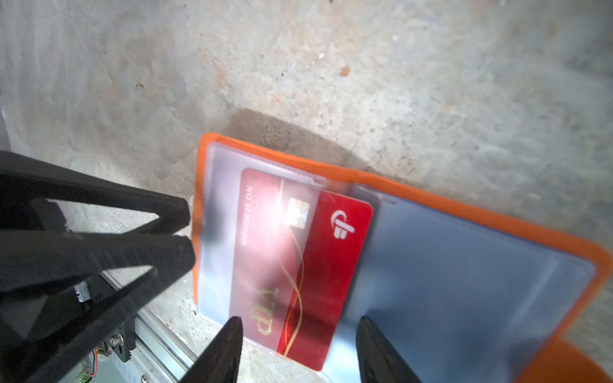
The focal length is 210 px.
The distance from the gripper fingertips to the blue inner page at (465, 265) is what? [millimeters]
roughly 70 millimetres

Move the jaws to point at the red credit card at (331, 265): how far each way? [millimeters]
Move 16 millimetres right and 28 millimetres up.

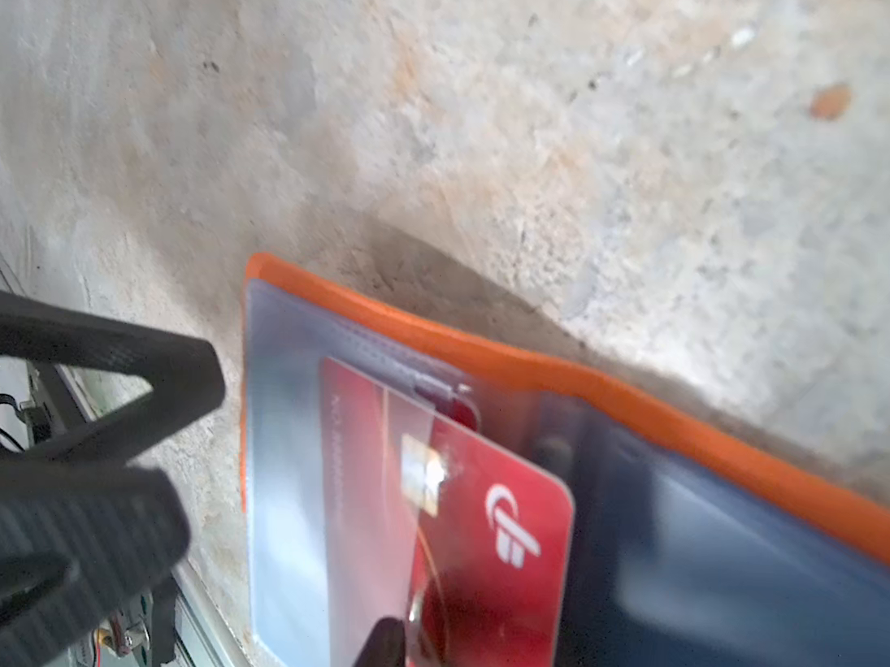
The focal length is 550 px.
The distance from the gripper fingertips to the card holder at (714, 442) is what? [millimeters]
roughly 56 millimetres

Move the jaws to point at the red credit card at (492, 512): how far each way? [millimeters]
Move 5 millimetres right and 33 millimetres up.

